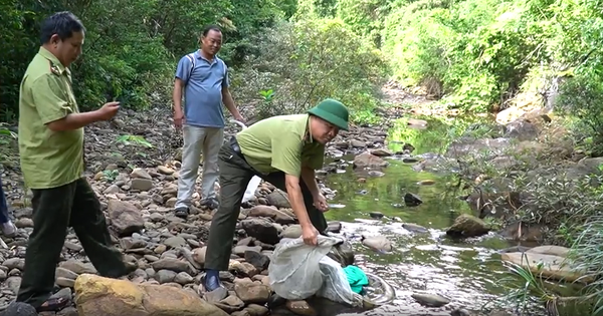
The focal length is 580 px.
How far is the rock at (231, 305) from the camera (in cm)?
368.9
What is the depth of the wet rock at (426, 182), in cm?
911.7
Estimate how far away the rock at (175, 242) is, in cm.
461.7
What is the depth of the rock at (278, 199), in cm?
660.2
